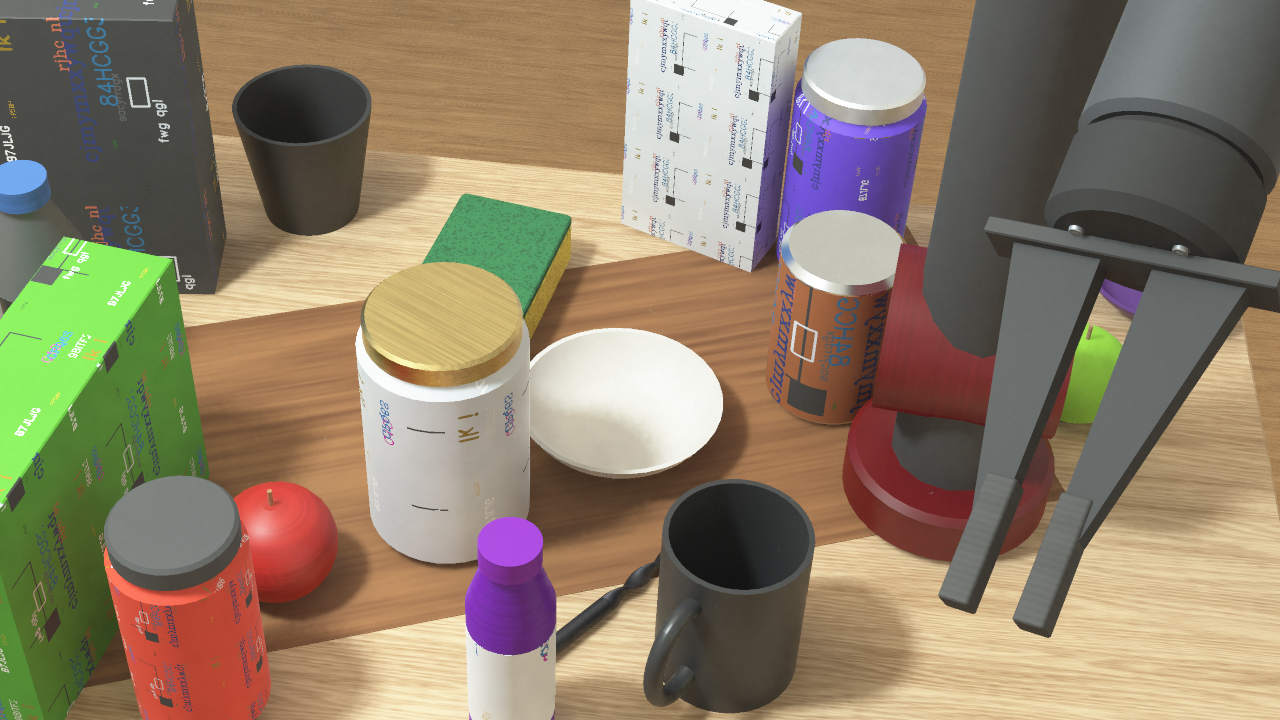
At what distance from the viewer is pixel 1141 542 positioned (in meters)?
1.059

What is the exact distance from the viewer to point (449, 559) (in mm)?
1016

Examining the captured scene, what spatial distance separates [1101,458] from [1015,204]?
32.8cm

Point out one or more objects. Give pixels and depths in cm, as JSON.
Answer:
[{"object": "jar", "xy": [444, 408], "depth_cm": 93.7}]

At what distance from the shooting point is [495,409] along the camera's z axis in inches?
37.49

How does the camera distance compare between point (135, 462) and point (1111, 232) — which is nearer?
point (1111, 232)

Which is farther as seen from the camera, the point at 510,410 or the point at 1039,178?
the point at 510,410

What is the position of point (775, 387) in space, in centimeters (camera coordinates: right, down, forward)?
(8.1, 1.6, 111.7)

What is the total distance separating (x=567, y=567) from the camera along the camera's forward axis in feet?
3.373

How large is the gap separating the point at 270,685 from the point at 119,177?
33.8cm

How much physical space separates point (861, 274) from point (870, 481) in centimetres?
11.5

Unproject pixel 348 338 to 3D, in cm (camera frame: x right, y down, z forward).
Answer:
(-17.9, -1.3, 115.3)

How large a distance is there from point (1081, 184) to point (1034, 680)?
47.0 cm

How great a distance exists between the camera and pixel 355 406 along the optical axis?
111.1 cm

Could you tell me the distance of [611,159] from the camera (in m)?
2.694

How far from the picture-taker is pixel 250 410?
110.5 cm

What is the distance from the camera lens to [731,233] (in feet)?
3.936

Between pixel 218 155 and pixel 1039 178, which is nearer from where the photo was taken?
pixel 1039 178
